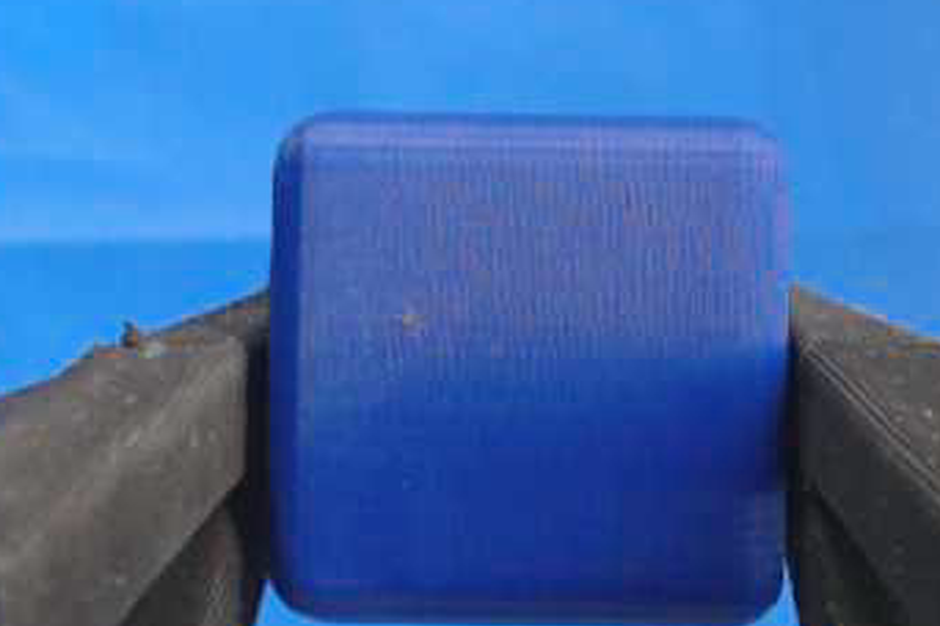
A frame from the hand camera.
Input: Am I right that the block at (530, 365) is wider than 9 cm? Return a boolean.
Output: False
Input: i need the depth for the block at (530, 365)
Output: Approx. 5.7 in
